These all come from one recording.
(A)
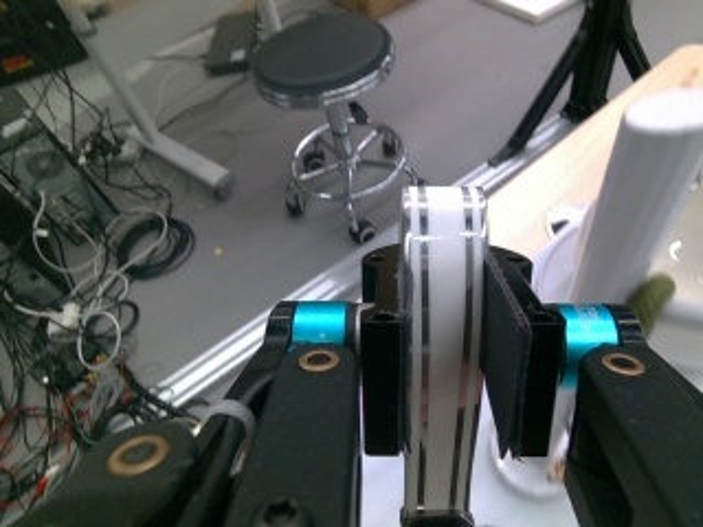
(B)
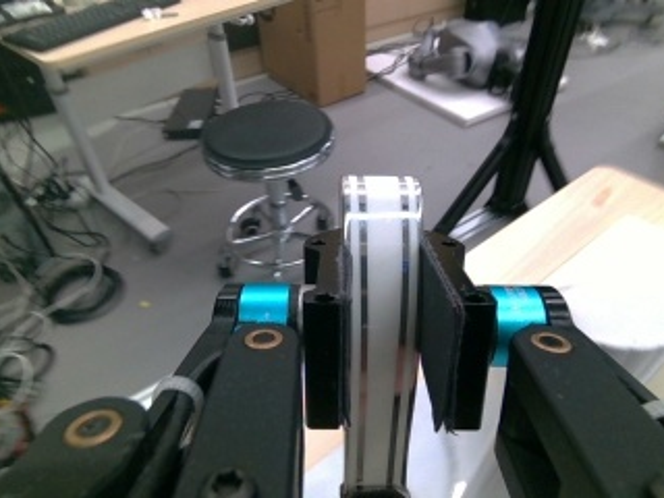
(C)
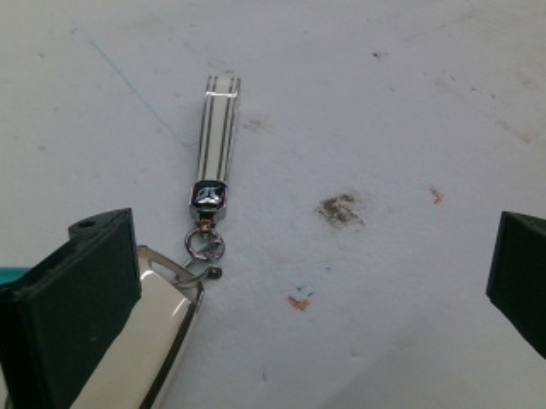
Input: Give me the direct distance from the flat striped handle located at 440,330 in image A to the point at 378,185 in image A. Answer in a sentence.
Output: They're about 114.2 cm apart.
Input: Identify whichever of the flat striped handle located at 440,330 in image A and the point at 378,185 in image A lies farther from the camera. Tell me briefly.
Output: Farther: the point at 378,185 in image A
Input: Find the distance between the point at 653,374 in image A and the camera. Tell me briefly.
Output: Close to 6.4 cm.
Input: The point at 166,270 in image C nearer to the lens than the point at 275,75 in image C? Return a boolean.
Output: True
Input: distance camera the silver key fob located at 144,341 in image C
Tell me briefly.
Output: Close to 12.4 cm.
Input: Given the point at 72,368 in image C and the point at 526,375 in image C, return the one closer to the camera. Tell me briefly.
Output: The point at 72,368 in image C, I think.
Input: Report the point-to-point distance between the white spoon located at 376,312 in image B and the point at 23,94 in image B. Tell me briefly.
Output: Around 247.4 cm, point to point.
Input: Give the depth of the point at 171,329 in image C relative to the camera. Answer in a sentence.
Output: It's 12.8 cm away.
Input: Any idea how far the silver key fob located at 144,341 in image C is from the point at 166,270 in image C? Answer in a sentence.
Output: That's roughly 3.3 cm.
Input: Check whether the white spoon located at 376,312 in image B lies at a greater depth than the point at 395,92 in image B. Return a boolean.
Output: False
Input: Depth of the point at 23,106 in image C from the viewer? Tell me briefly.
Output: About 20.8 cm.
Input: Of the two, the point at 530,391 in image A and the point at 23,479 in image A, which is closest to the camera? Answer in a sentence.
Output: I'd say the point at 530,391 in image A.
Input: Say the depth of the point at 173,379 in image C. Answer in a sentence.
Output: The depth is 12.8 cm.
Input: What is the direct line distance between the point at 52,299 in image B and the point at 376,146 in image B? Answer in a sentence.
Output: They're about 129.4 cm apart.
